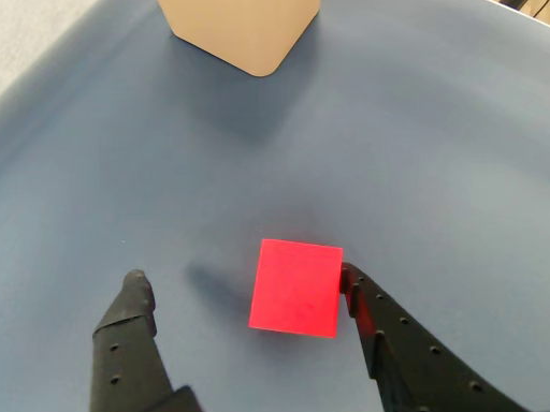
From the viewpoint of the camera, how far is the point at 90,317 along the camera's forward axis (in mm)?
157

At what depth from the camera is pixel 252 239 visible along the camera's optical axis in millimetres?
161

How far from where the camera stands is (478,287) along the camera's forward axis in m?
0.151

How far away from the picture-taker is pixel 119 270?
161 mm

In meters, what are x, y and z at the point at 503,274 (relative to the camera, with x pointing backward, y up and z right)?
(-0.151, -0.040, 0.135)

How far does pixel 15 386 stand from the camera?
15.4cm

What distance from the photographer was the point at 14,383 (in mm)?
154

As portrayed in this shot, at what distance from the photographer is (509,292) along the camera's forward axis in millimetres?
150

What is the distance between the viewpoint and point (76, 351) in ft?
0.509

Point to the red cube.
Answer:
[295, 288]
